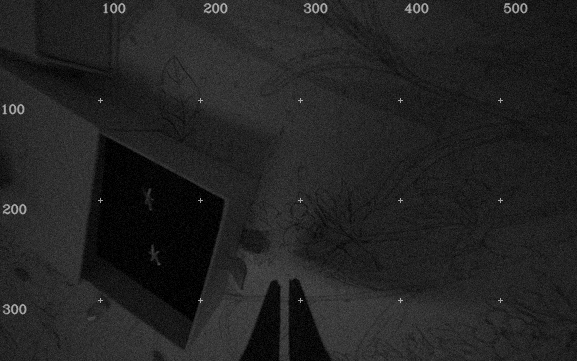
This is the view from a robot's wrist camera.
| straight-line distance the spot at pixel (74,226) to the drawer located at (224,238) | 9 centimeters |
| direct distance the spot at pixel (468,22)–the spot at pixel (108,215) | 19 centimeters |
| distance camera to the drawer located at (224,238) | 9 centimeters |
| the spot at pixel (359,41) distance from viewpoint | 9 centimeters |
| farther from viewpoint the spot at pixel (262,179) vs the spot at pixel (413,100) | the spot at pixel (262,179) |
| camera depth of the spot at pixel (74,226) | 11 centimeters |
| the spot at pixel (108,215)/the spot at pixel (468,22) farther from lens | the spot at pixel (108,215) |
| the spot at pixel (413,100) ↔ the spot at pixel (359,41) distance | 3 centimeters |
